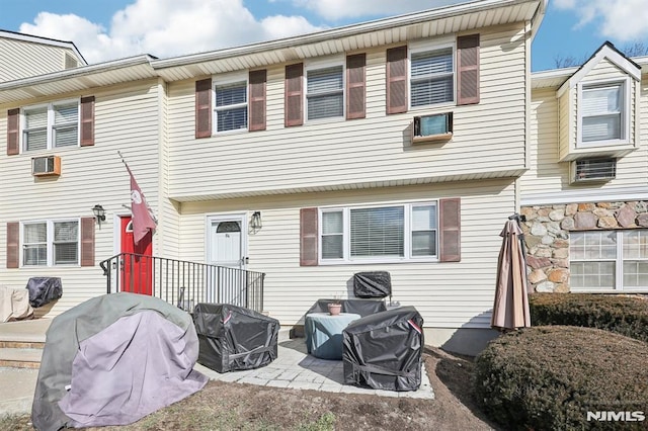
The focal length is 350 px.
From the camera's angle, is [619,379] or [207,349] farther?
[207,349]

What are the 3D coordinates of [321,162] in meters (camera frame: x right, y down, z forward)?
(-0.05, -1.04, 6.96)

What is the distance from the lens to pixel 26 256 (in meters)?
8.22

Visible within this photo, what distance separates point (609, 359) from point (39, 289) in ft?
31.7

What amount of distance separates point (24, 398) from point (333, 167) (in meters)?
5.57

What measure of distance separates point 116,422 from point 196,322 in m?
1.63

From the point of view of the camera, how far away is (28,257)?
26.9 feet

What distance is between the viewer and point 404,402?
3.81 m

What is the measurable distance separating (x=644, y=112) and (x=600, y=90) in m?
1.09

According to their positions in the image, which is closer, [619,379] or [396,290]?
[619,379]

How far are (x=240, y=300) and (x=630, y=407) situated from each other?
577 cm

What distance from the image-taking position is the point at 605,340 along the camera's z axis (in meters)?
4.00

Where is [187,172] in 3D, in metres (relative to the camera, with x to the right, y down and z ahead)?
(-2.90, -0.92, 7.56)

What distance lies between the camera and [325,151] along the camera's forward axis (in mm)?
6973

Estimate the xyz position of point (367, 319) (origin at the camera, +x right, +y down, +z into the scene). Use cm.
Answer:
(55, 133, 456)

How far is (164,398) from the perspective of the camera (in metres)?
3.83

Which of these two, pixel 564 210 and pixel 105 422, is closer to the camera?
pixel 105 422

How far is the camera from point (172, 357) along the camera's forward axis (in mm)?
4035

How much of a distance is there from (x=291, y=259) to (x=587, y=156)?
6661 mm

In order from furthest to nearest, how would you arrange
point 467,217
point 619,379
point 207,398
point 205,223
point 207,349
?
point 205,223 → point 467,217 → point 207,349 → point 207,398 → point 619,379

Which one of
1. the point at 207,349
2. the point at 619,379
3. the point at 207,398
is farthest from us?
the point at 207,349

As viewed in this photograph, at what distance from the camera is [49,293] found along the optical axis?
7.57 meters

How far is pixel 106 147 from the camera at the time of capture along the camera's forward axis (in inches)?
307
